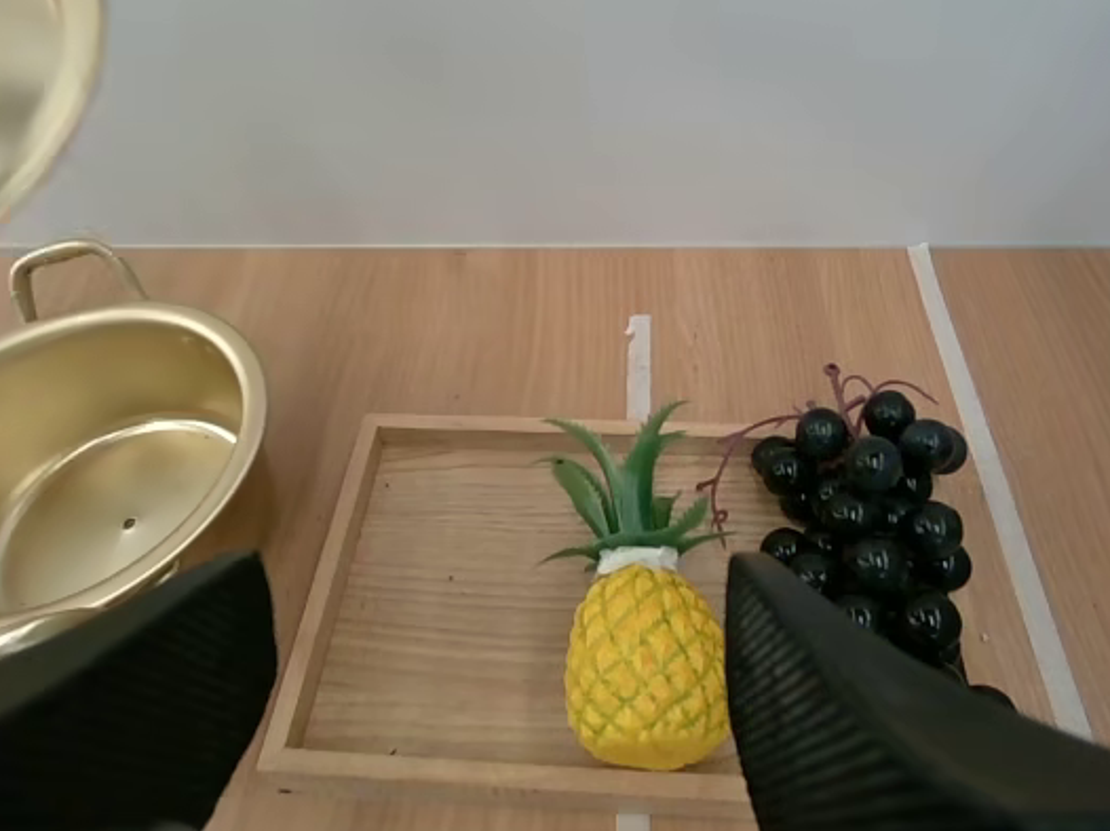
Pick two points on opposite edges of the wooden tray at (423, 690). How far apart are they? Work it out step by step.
True size ≈ 15.8 cm
Edge pixels: (503, 800), (526, 421)
Size in pixels = √((526 - 503)² + (800 - 421)²) = 380 px
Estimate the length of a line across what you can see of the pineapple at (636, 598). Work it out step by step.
True size ≈ 10.9 cm
Edge pixels: (631, 449), (643, 765)
Size in pixels = √((643 - 631)² + (765 - 449)²) = 316 px
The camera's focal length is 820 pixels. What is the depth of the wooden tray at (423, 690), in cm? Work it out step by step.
Depth = focal length · true size / size in pixels = 820 · 15.8 / 380 = 34.1 cm
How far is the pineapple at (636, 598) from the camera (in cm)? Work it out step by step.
Depth = focal length · true size / size in pixels = 820 · 10.9 / 316 = 28.3 cm
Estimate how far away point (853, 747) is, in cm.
7.2
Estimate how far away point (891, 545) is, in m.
0.29
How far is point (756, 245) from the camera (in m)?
0.49
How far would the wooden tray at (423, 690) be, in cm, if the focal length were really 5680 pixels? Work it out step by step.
Depth = focal length · true size / size in pixels = 5680 · 15.8 / 380 = 236.2 cm
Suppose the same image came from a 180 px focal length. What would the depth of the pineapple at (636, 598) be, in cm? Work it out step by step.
Depth = focal length · true size / size in pixels = 180 · 10.9 / 316 = 6.2 cm
